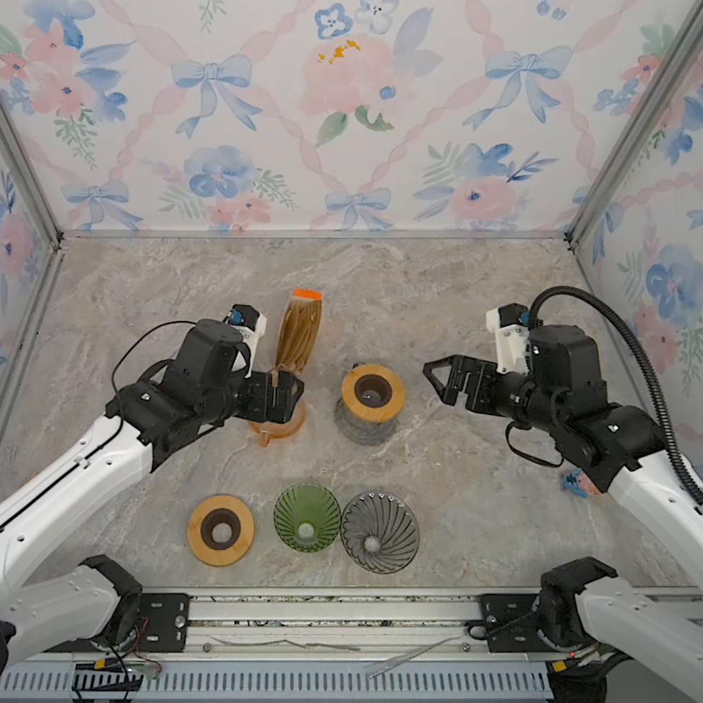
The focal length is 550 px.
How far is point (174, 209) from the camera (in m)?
1.239
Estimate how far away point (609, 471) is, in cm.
53.5
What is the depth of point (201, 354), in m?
0.597
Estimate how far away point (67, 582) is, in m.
0.599
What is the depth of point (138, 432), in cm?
53.7
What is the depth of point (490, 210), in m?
1.244
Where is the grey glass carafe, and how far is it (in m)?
(374, 391), 0.896 m
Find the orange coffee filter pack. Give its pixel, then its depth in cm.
(297, 343), 98.2 cm
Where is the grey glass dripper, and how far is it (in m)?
(380, 533), 0.816 m
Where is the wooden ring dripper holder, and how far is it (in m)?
(386, 411), 0.847 m
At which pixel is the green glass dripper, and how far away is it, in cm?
(306, 517), 83.3 cm
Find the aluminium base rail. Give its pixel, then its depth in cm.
(246, 646), 74.4 cm
